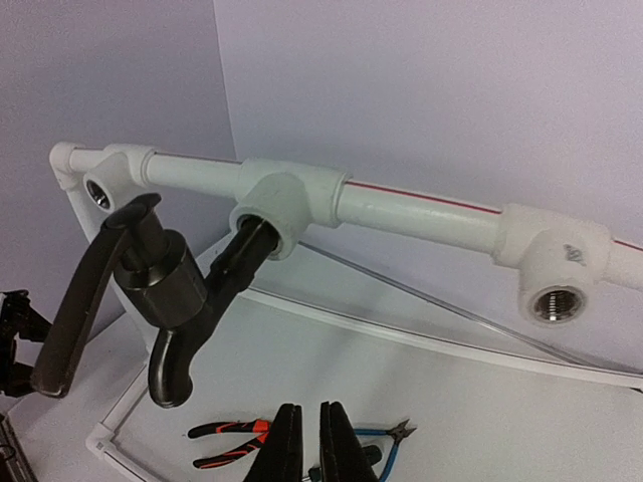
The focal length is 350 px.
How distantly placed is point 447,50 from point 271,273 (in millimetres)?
518

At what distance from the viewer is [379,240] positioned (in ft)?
2.124

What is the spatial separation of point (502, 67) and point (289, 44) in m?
0.343

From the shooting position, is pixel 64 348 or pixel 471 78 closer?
pixel 64 348

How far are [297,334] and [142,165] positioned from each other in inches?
16.64

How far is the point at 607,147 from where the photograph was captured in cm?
31.7

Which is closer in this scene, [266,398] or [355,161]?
[266,398]

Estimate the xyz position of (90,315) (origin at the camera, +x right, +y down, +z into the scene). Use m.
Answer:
(-0.066, 0.022, 0.085)

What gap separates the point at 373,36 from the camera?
0.433 meters

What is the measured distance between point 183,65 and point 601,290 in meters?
0.825

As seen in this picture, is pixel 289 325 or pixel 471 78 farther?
pixel 289 325

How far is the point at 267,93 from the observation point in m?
0.608

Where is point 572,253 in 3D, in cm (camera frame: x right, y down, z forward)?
(11.6, 0.5, 12.5)

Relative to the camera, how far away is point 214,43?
595 millimetres

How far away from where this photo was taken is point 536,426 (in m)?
0.401

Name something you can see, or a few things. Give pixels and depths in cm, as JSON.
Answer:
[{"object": "faucet", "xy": [161, 286], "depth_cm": 11.3}, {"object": "pipe", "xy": [421, 207], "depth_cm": 16.8}]

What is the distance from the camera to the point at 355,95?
1.668 feet

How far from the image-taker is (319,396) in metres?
0.486
